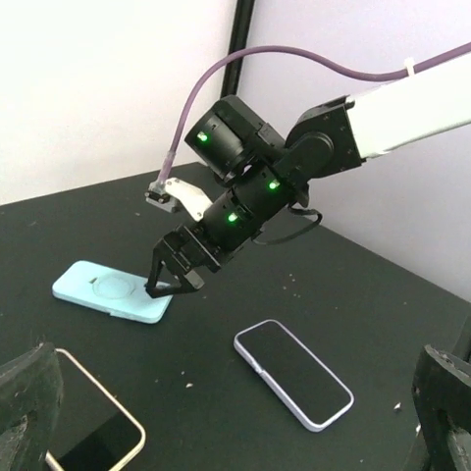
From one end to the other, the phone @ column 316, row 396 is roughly 0.15 m.
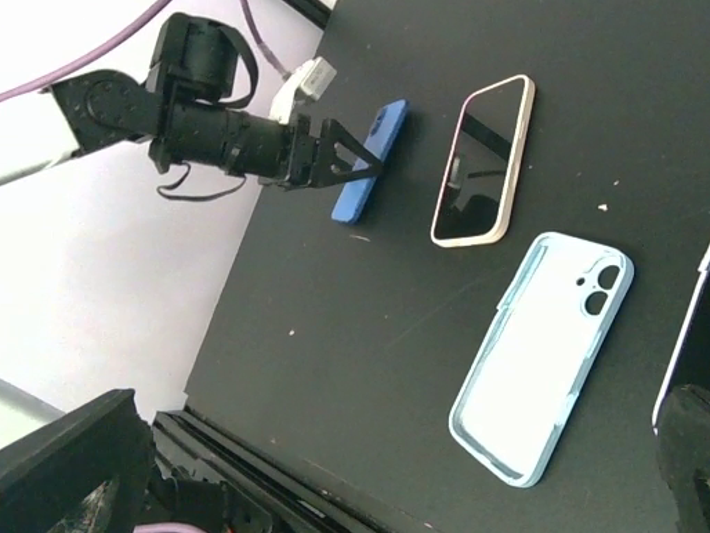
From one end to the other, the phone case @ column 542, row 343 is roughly 0.15 m.
